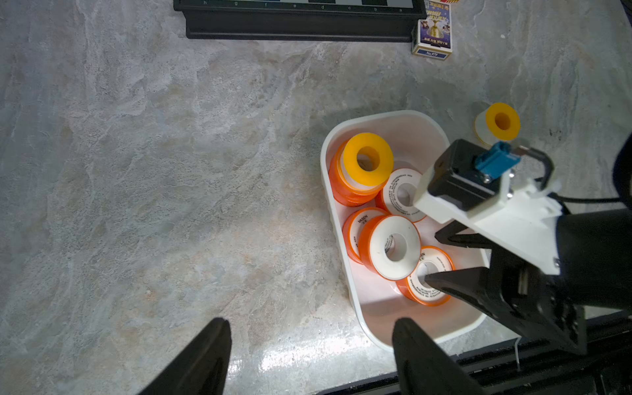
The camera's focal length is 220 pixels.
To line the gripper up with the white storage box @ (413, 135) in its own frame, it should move 0.139 m right and 0.026 m up.
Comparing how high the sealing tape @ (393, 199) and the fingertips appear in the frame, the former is higher.
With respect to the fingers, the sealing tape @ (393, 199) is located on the right.
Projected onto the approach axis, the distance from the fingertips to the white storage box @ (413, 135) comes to 0.246 m.
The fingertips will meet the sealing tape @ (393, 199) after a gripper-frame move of 0.105 m right, 0.040 m down and 0.193 m forward.
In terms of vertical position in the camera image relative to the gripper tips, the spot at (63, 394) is further down.
